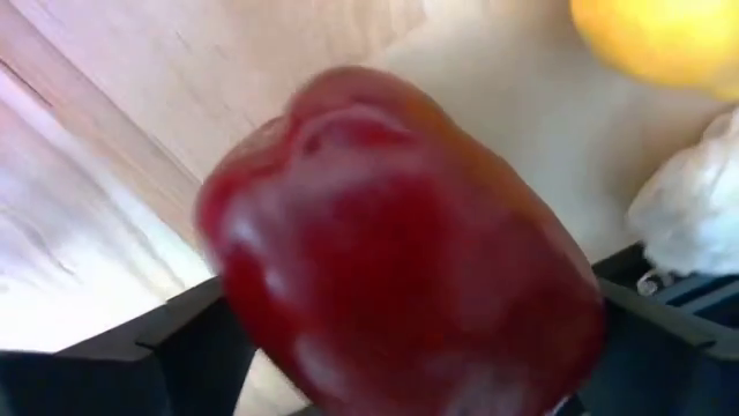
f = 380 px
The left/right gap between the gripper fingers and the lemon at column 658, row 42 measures 1.5in right.
